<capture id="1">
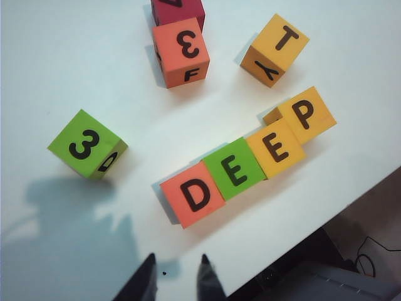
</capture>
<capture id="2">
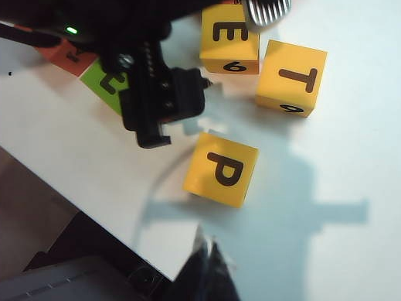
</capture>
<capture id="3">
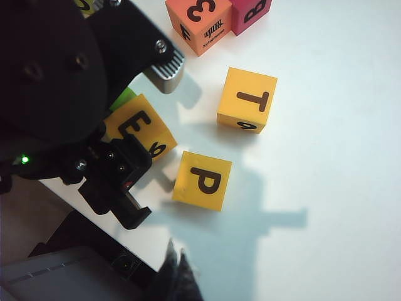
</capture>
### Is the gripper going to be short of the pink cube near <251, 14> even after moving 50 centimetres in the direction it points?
no

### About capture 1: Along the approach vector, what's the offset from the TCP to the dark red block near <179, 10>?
Estimated 28.3 centimetres.

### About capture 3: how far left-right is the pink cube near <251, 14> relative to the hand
Maybe 5.7 centimetres to the right.

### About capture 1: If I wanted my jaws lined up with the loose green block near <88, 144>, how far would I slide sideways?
10.8 centimetres to the left, roughly.

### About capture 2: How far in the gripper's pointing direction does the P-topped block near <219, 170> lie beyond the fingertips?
15.7 centimetres in the pointing direction.

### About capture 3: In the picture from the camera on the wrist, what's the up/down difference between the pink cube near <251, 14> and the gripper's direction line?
Jog 4.3 centimetres up.

